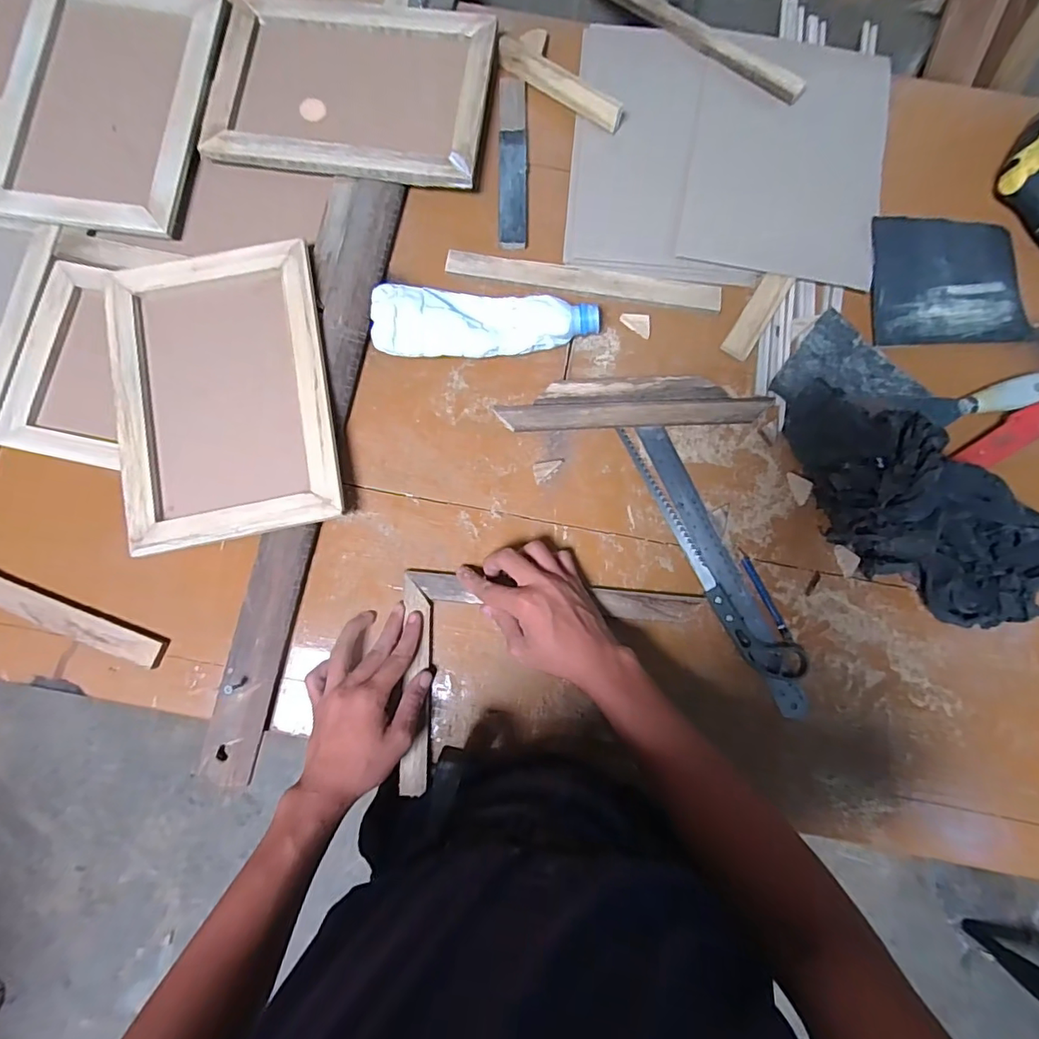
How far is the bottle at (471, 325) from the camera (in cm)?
53.1
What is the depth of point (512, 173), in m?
0.574
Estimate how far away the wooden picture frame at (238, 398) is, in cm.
52.5
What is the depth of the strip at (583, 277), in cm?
55.9
